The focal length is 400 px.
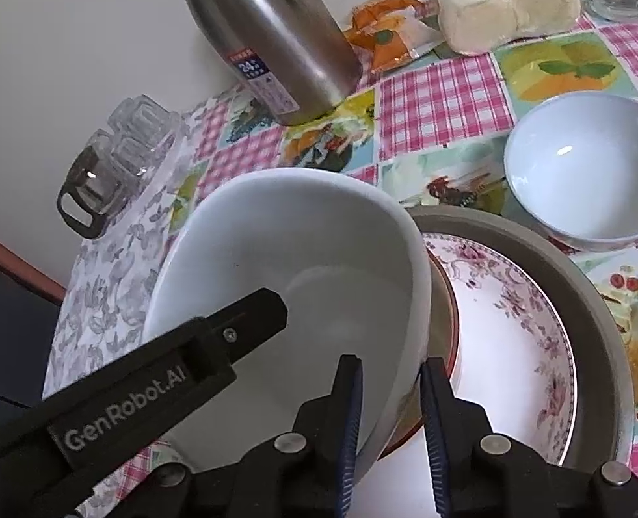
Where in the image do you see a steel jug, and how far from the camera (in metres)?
[272, 26], 0.349 metres

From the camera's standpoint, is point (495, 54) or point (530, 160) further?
point (495, 54)

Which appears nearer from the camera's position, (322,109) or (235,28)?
(235,28)

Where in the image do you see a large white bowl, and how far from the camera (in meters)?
(298, 273), 0.176 meters

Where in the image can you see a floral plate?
(514,325)

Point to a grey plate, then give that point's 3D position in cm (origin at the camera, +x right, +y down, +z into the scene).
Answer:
[592, 312], at (12.1, 2.4, 14.7)

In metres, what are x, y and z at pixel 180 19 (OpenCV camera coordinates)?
(-0.238, -0.379, 0.533)

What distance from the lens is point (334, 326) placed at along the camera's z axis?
167 millimetres

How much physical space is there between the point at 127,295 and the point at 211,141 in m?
0.246

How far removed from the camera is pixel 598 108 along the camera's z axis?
201mm

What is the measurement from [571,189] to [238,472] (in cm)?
25.0

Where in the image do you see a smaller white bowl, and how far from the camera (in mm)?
(595, 175), 214 mm

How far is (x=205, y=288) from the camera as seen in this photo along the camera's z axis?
0.166 metres

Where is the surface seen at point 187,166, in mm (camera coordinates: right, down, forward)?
(-197, -135, 560)

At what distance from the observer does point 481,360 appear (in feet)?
0.624

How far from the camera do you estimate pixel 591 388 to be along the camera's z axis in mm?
135

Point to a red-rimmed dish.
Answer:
(442,312)

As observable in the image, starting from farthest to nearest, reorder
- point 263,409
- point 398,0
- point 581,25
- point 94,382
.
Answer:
point 398,0 > point 581,25 > point 263,409 > point 94,382

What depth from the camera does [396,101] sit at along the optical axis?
37.5 cm

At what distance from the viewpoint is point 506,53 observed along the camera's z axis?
1.068ft

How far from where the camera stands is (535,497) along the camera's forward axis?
0.176ft

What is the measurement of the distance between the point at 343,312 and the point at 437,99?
0.874ft

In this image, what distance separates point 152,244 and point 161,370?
47.3 centimetres
